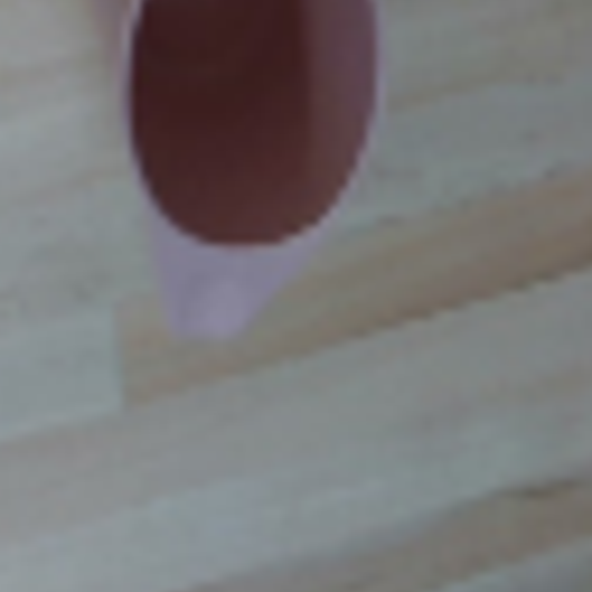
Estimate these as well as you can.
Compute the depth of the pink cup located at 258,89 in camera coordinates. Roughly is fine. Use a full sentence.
The photo places the pink cup located at 258,89 at a depth of 40 centimetres.

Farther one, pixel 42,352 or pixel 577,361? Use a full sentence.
Measured from the camera, the farther of pixel 42,352 and pixel 577,361 is pixel 577,361.

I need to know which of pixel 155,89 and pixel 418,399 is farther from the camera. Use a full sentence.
Seen from the camera, of pixel 155,89 and pixel 418,399 the further one is pixel 418,399.

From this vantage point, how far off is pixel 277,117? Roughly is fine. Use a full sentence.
In this image, the depth of pixel 277,117 is roughly 39 centimetres.

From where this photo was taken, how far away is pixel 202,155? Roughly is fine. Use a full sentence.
The camera sees pixel 202,155 at a depth of 38 centimetres.

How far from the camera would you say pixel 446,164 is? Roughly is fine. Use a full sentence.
Pixel 446,164 sits 46 centimetres from the camera.

